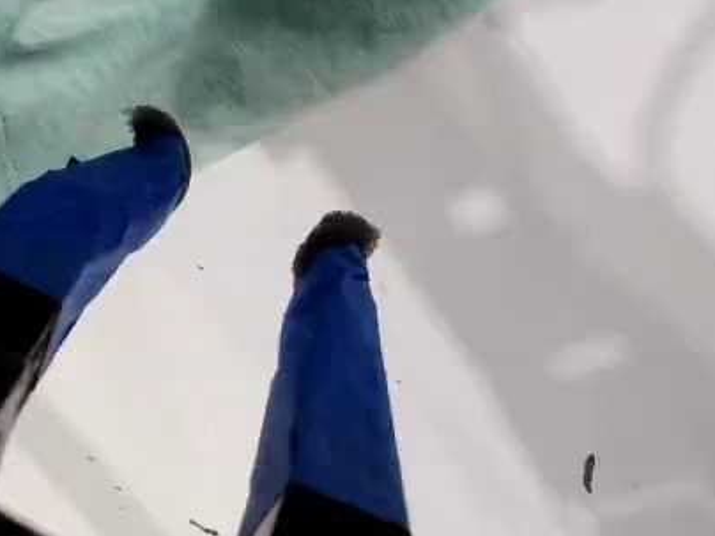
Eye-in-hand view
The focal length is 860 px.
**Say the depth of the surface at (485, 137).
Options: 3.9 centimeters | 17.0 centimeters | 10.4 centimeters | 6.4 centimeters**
17.0 centimeters

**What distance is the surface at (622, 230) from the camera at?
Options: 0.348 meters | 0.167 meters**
0.167 meters

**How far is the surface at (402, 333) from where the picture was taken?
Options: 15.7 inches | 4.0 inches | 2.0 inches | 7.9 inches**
7.9 inches

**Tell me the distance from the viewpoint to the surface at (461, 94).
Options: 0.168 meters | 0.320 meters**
0.168 meters

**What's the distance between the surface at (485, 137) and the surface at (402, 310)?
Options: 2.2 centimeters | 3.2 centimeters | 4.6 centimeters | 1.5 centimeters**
4.6 centimeters

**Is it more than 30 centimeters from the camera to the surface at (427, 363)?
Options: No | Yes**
No

